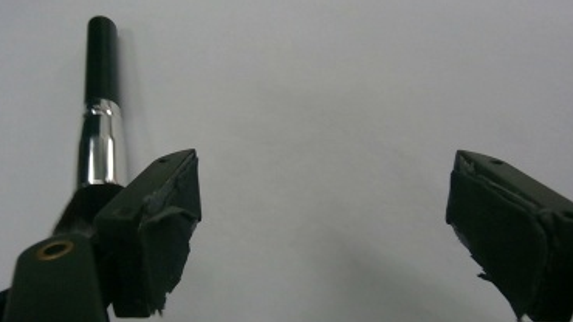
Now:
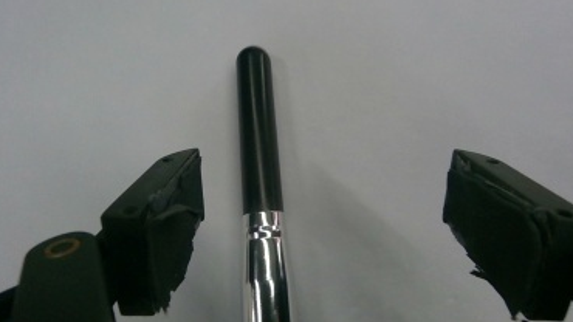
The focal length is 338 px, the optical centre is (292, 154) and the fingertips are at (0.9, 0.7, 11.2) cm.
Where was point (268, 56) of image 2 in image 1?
[114, 23]
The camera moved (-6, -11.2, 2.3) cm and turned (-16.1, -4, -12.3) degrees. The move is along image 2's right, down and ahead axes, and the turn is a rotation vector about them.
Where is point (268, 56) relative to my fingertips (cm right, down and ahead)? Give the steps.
In image 1: (114, 23)
Lens distortion: small
Without the rotation = (114, 23) rotated by (16.1, 4, 12.3) degrees = (161, -136)
Disparity in y = -136 - 56 = -192 px
Pixels from centre = -136 - 154 = -290 px
Depth = (focal length * move down - pixels from centre * move ahead) / disparity = (338 * (-11.2) - (-290) * 2.3) / (-192) = (-3785.6 - (-667)) / (-192) = -3118.6 / (-192) = 16.2 cm
Right of the camera = (x - centre x) * depth / focal length = (268 - 292) * 16.2 / 338 = -1.2 cm
Down from the camera = (y - centre y) * depth / focal length = (56 - 154) * 16.2 / 338 = -4.7 cm
Offset = (right, down, depth) - fingertips = (-1.2, -4.7, 16.2) - (0.9, 0.7, 11.2) = (-2.1, -5.4, 5.0) cm
Is that point where the fingertips would close? no
